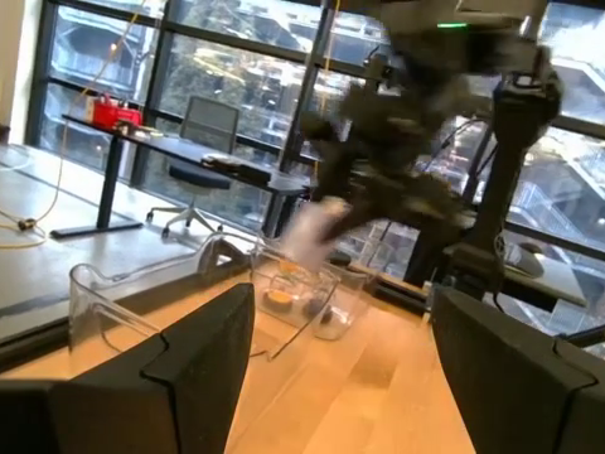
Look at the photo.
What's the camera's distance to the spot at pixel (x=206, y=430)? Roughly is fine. Somewhere near 72 millimeters.
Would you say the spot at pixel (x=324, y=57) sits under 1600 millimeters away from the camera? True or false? false
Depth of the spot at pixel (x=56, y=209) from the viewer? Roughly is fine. Roughly 3191 millimeters from the viewpoint.
